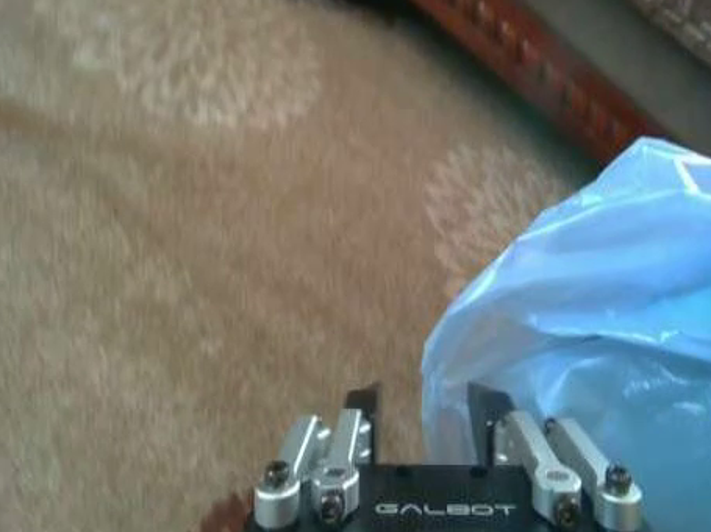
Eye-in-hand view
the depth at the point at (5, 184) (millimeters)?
approximately 410 mm
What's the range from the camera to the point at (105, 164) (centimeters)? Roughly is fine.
approximately 46 cm
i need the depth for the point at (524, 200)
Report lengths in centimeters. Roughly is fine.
approximately 75 cm
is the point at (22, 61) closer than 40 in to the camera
yes
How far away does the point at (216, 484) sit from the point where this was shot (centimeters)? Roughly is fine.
approximately 35 cm
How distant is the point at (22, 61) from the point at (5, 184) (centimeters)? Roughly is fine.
approximately 13 cm
